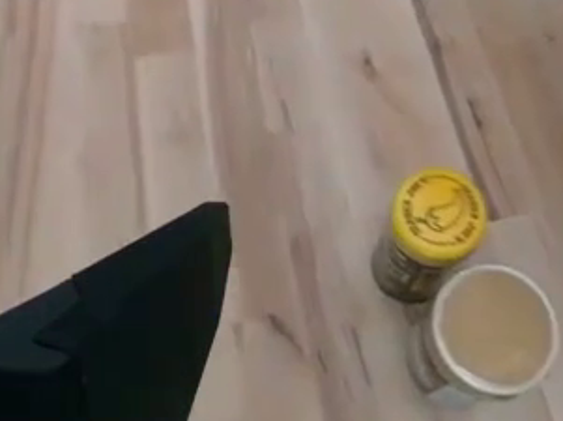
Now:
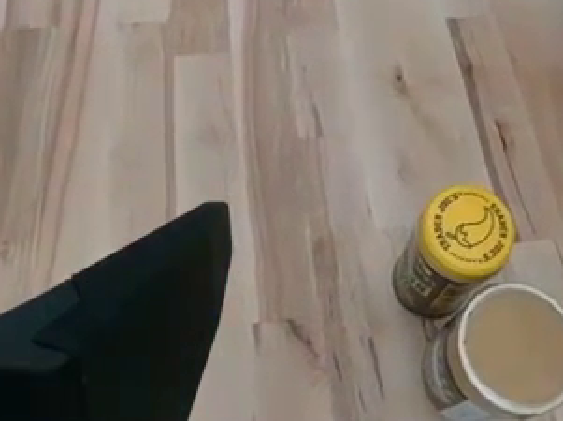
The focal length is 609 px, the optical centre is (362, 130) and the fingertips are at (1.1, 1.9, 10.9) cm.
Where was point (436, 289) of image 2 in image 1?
[413, 274]
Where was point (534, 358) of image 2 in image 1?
[511, 337]
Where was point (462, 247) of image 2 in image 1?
[434, 232]
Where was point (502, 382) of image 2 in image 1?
[480, 364]
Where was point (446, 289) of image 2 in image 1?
[422, 273]
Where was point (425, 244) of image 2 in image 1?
[396, 231]
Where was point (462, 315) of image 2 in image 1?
[438, 300]
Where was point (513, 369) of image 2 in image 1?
[491, 350]
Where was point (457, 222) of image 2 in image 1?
[427, 207]
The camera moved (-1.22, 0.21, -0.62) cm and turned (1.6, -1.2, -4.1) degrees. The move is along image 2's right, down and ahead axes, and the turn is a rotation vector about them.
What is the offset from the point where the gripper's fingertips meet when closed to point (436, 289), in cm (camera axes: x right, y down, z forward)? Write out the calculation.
In image 1: (413, 274)
Lens distortion: small
Corrected for the turn = (413, 274) rotated by (-1.6, 1.2, 4.1) degrees = (415, 296)
Parallax in x = 415 - 436 = -21 px
Pixels from centre = 415 - 362 = 53 px
Depth = (focal length × move right - pixels from centre × move ahead) / parallax = (609 × (-1.22) - 53 × (-0.62)) / (-21) = (-742.98 - (-32.86)) / (-21) = -710.12 / (-21) = 33.8 cm
Right of the camera = (x - centre x) × depth / focal length = (436 - 362) × 33.8 / 609 = 4.1 cm
Down from the camera = (y - centre y) × depth / focal length = (289 - 130) × 33.8 / 609 = 8.8 cm
From the fingertips = (right, down, depth) - fingertips = (4.1, 8.8, 33.8) - (1.1, 1.9, 10.9) = (3.0, 6.9, 22.9) cm
Between the fingers? no
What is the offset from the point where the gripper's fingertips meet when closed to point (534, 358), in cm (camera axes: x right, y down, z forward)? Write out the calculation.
In image 1: (511, 337)
Lens distortion: small
Corrected for the turn = (511, 337) rotated by (-1.6, 1.2, 4.1) degrees = (510, 368)
Parallax in x = 510 - 534 = -24 px
Pixels from centre = 510 - 362 = 148 px
Depth = (focal length × move right - pixels from centre × move ahead) / parallax = (609 × (-1.22) - 148 × (-0.62)) / (-24) = (-742.98 - (-91.76)) / (-24) = -651.22 / (-24) = 27.1 cm
Right of the camera = (x - centre x) × depth / focal length = (534 - 362) × 27.1 / 609 = 7.7 cm
Down from the camera = (y - centre y) × depth / focal length = (358 - 130) × 27.1 / 609 = 10.1 cm
From the fingertips = (right, down, depth) - fingertips = (7.7, 10.1, 27.1) - (1.1, 1.9, 10.9) = (6.6, 8.2, 16.2) cm
Between the fingers? no
